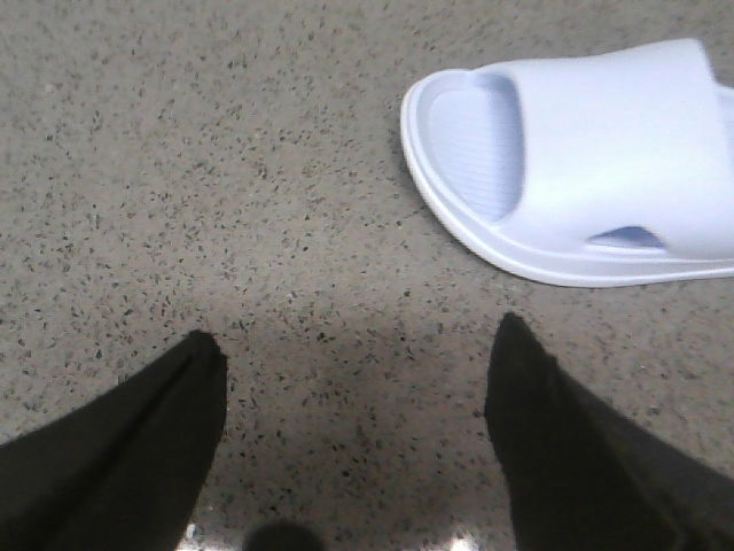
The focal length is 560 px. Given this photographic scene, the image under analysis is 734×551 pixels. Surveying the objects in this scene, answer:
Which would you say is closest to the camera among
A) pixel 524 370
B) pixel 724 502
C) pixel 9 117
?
pixel 724 502

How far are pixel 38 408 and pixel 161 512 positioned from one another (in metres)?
0.16

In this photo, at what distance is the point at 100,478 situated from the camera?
0.07 m

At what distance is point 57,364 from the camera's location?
218 mm

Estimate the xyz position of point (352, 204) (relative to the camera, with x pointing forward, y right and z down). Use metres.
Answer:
(0.255, -0.007, -0.020)

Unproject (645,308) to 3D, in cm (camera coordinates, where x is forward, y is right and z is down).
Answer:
(24.6, 12.1, 2.5)

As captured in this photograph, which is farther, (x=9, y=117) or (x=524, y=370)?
(x=9, y=117)

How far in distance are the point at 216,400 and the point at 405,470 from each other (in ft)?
0.41

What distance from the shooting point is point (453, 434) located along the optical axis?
0.22 m

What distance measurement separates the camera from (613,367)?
23.5cm

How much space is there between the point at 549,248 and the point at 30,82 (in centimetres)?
24.9

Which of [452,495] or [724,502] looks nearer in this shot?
[724,502]

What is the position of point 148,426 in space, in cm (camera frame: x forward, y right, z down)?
(8.1, -3.2, 2.5)

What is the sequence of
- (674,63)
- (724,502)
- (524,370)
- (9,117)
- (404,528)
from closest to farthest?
1. (724,502)
2. (524,370)
3. (404,528)
4. (674,63)
5. (9,117)

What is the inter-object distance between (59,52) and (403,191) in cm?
18.1

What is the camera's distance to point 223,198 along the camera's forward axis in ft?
0.82

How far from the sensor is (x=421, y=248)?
0.820 ft

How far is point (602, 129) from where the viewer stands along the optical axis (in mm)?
224

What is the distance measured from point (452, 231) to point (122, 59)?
0.598 ft

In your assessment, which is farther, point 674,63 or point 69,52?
point 69,52

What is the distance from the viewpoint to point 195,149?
10.23 inches

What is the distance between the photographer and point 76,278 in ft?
0.76

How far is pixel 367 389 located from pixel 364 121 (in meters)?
0.13
